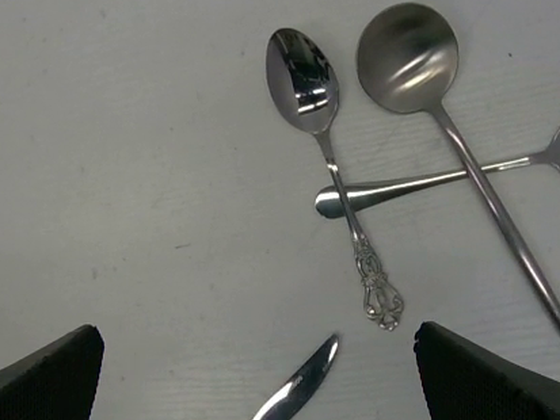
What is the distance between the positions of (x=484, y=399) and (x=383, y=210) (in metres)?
0.187

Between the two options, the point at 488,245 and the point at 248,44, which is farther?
the point at 248,44

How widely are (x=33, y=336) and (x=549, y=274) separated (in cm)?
30.9

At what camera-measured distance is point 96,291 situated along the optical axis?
32.7cm

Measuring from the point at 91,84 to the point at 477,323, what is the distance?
0.261m

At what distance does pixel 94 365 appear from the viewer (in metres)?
0.137

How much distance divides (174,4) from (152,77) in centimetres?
4.3

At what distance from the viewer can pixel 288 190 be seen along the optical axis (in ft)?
0.977

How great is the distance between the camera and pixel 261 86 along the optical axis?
302 mm

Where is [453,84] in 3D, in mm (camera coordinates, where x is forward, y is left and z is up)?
(277, -87, 63)

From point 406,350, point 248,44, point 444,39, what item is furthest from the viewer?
point 248,44

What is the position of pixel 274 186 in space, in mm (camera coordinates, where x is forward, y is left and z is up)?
(300, 3, 13)

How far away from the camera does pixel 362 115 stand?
28.8 centimetres

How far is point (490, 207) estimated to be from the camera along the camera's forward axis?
27.0cm

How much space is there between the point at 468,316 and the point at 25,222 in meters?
0.275

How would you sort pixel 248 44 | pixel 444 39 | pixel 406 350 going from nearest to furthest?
pixel 444 39 < pixel 406 350 < pixel 248 44

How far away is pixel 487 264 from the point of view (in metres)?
0.272

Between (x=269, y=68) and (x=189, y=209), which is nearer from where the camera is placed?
(x=269, y=68)

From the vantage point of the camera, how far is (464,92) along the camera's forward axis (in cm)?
27.6

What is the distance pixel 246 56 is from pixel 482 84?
12.5 centimetres

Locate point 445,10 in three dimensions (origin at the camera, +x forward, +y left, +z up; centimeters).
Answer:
(27.9, -8.3, 10.0)

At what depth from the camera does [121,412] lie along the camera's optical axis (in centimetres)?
32.3
